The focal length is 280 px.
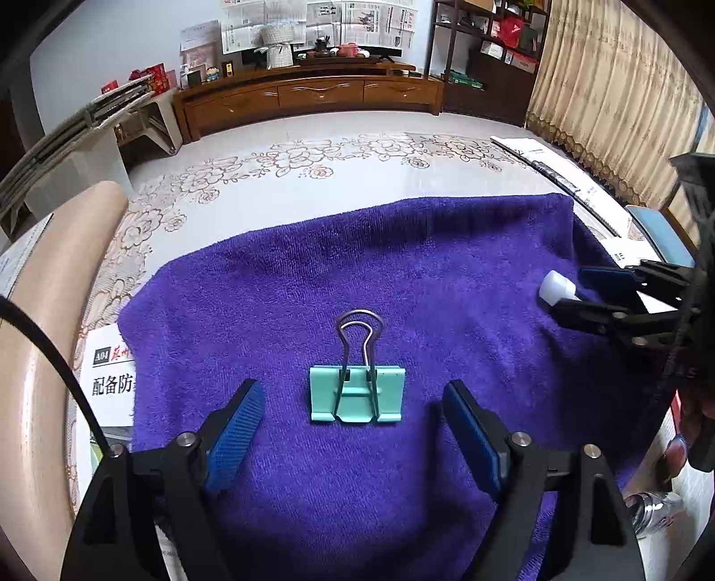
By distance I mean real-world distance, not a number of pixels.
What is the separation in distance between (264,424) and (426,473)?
0.08m

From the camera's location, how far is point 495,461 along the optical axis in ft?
0.21

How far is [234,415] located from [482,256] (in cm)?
18.6

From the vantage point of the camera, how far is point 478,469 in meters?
0.07

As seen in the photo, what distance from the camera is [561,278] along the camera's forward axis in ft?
0.49

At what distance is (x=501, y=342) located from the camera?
146 millimetres

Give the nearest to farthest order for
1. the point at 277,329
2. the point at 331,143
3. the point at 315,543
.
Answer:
the point at 315,543 < the point at 277,329 < the point at 331,143

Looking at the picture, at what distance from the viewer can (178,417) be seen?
0.10 metres

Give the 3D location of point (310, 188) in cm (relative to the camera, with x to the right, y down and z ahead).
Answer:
(-4.0, -11.3, 23.5)

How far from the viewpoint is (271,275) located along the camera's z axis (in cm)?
15.0

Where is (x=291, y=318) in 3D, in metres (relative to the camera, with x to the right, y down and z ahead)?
(-0.034, 0.004, 0.148)

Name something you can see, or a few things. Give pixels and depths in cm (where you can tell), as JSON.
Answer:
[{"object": "purple towel", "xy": [401, 268], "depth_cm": 17.3}, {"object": "beige padded roll", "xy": [39, 357]}, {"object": "wooden cabinet", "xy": [313, 98], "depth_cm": 138.0}, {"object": "teal binder clip", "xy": [356, 393], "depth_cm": 11.6}, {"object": "light", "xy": [553, 288], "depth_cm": 15.1}, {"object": "flower-patterned floor", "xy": [357, 170], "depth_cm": 25.6}]

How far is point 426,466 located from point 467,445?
0.04m

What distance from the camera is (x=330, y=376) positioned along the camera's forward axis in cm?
11.4

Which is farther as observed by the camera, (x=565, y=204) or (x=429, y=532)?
(x=565, y=204)

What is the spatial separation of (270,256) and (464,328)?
119 millimetres

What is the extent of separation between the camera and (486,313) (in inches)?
6.21

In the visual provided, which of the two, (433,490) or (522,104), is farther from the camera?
(522,104)
